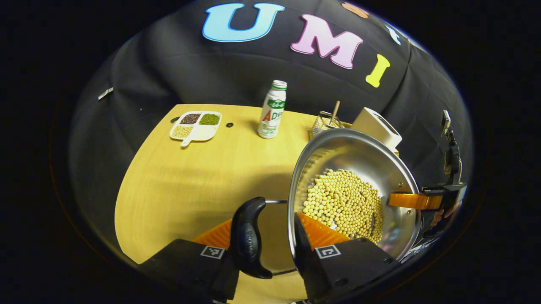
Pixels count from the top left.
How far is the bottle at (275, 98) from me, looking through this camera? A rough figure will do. 320 mm
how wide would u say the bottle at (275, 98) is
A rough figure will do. 56 mm
